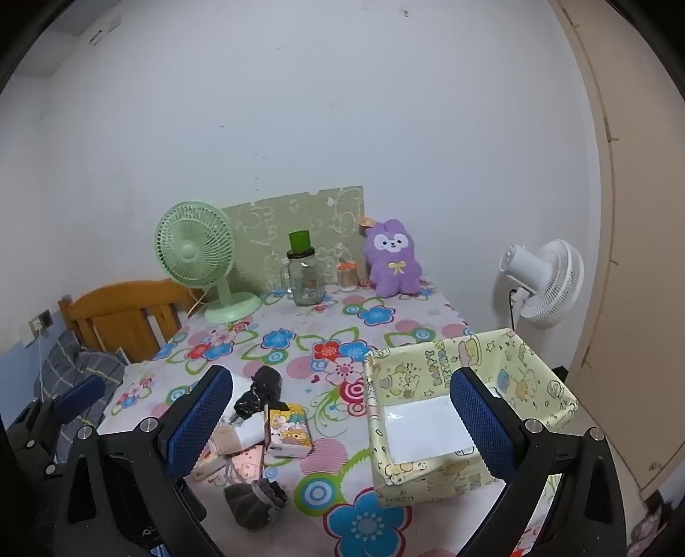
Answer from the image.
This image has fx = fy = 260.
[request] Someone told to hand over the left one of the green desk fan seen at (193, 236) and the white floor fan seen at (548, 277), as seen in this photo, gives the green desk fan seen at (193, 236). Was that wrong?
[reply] no
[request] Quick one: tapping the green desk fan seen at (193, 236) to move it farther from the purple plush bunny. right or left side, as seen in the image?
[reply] right
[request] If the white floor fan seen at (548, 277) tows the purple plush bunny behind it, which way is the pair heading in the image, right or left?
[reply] right
